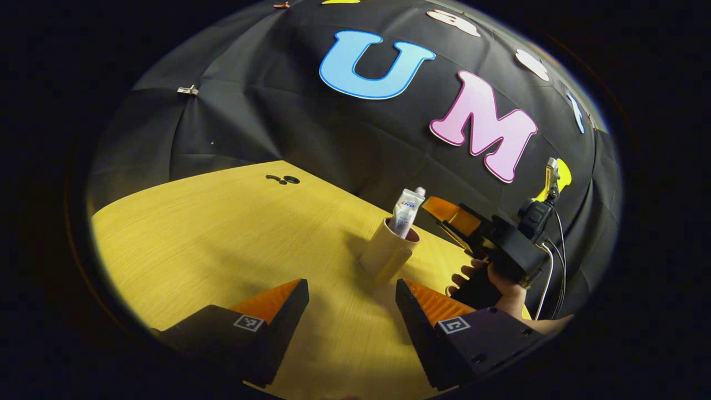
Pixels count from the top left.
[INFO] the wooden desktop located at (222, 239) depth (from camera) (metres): 0.206
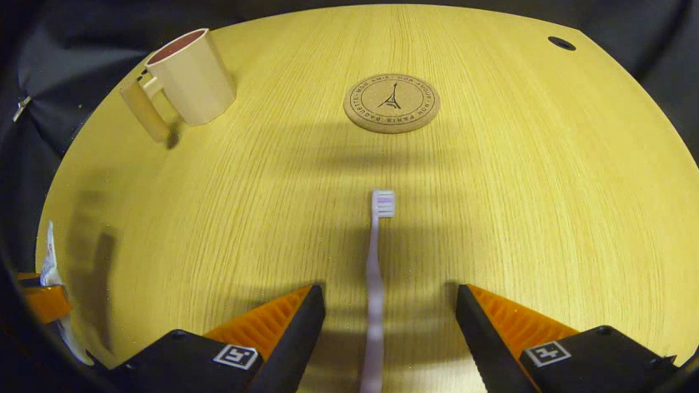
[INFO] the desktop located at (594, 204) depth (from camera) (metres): 0.159
